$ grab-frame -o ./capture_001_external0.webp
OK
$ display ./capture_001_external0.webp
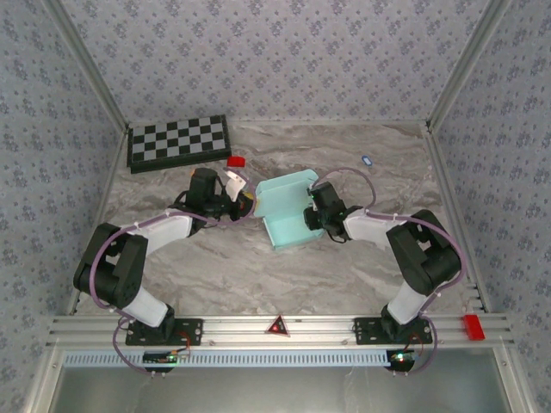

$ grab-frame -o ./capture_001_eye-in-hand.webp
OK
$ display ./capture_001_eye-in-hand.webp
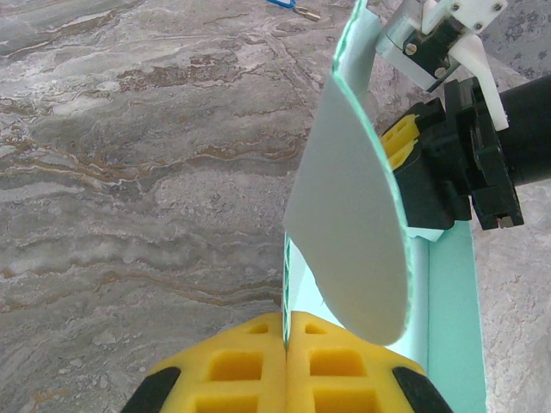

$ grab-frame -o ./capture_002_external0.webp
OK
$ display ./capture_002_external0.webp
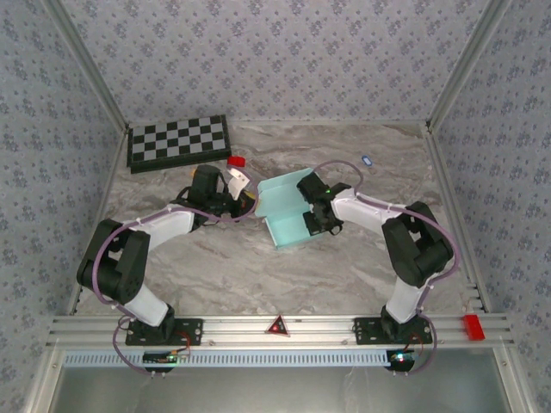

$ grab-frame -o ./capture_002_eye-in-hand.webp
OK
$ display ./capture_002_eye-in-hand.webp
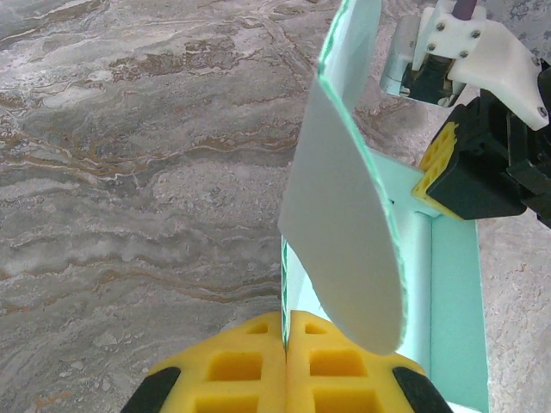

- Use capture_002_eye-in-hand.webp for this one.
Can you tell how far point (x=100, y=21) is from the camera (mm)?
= 293
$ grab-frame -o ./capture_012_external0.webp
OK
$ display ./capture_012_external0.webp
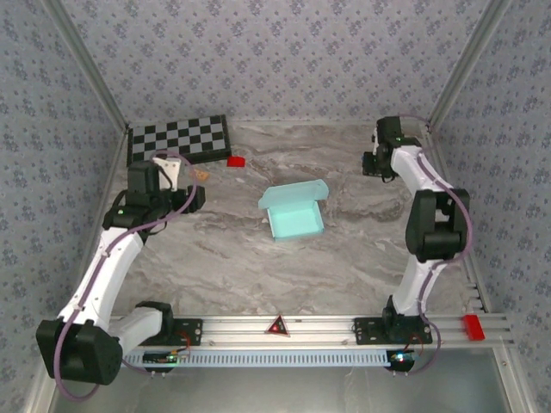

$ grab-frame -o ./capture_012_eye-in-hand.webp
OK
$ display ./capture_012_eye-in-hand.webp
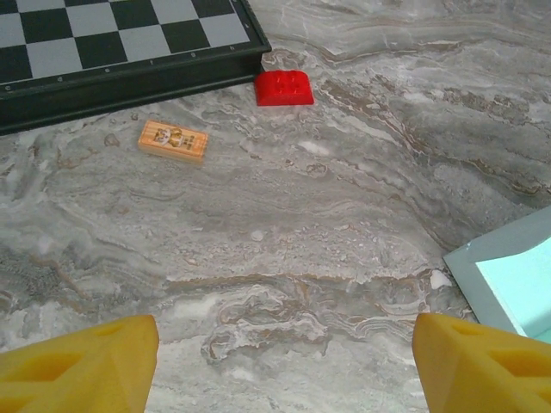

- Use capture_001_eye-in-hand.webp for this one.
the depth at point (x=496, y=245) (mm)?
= 297
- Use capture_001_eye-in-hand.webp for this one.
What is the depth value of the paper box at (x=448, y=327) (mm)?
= 218
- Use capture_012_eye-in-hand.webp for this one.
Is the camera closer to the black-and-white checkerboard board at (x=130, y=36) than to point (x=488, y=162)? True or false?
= true
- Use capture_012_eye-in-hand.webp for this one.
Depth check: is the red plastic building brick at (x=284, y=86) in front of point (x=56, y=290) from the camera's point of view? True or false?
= false
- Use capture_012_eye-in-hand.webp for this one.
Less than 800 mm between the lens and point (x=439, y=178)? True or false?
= true
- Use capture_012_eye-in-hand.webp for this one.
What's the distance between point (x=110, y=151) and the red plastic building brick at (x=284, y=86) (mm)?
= 187
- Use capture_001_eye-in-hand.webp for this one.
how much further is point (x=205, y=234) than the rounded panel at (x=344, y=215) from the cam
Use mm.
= 161
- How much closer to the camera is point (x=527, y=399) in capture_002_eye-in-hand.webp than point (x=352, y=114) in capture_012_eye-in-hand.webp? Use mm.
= 164
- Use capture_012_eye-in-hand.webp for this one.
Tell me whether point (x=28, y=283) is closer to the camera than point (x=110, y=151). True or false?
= true
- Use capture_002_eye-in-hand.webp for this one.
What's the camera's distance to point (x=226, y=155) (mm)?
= 255
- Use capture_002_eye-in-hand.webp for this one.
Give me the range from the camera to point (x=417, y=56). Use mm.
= 160
